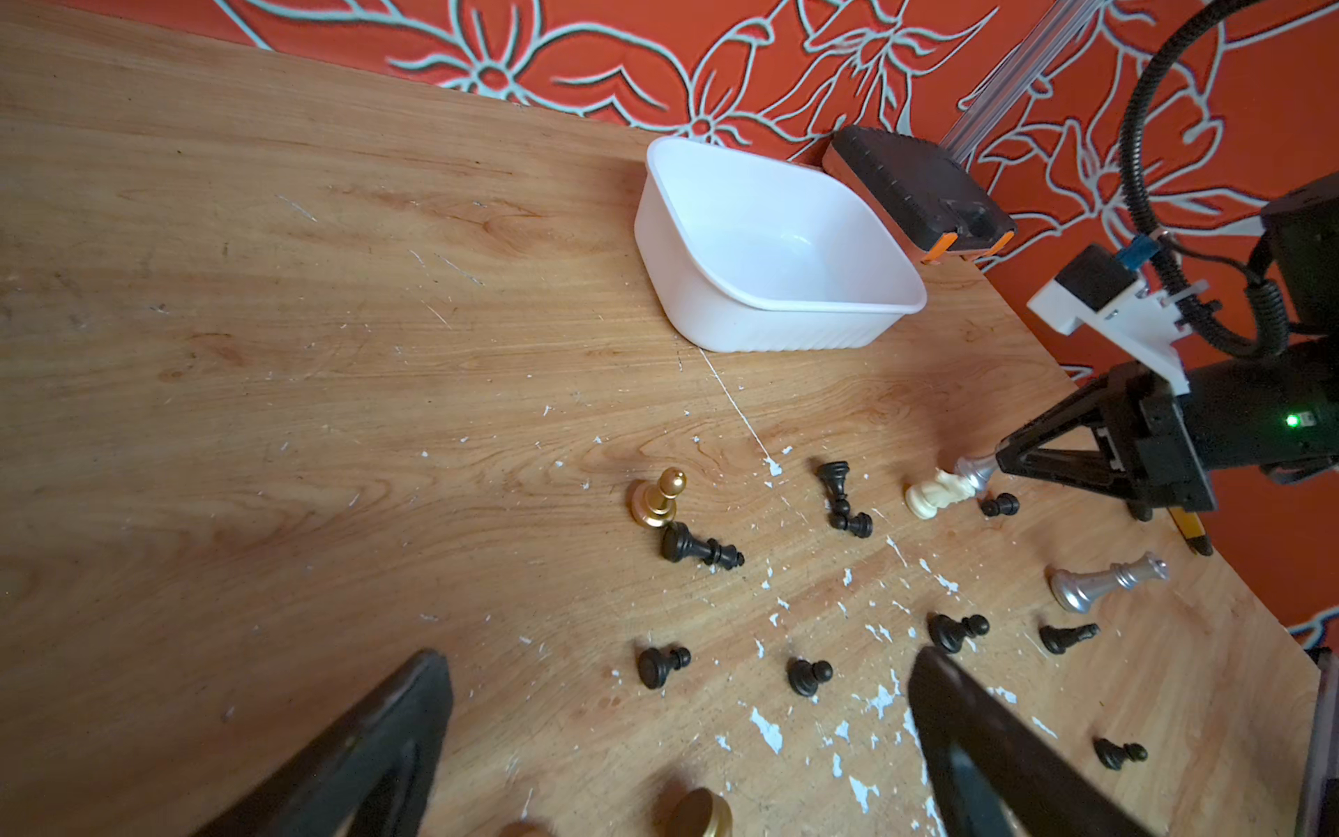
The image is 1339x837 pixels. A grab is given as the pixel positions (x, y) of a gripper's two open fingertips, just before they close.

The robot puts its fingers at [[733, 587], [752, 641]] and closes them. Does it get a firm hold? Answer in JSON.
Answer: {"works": false, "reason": "misses"}

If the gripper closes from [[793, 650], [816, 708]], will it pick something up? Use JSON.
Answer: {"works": true}

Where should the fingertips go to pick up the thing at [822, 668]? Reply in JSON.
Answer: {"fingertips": [[770, 707], [839, 654]]}

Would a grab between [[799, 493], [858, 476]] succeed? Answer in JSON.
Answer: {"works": true}

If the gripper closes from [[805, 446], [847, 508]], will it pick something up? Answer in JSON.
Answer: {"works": false, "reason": "finger_hits_object"}

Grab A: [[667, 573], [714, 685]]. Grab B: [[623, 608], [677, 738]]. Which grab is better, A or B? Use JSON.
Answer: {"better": "B", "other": "misses"}

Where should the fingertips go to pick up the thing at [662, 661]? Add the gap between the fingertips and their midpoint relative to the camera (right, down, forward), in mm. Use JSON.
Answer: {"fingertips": [[613, 609], [705, 726]], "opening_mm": 62, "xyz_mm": [-9, 112, 214]}

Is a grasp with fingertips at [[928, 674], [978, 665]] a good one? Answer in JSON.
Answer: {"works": false, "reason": "misses"}

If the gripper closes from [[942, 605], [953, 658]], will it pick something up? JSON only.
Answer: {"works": true}

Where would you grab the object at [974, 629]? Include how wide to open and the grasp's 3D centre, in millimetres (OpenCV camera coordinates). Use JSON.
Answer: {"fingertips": [[949, 601], [949, 665]], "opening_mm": 39, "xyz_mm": [168, 131, 289]}

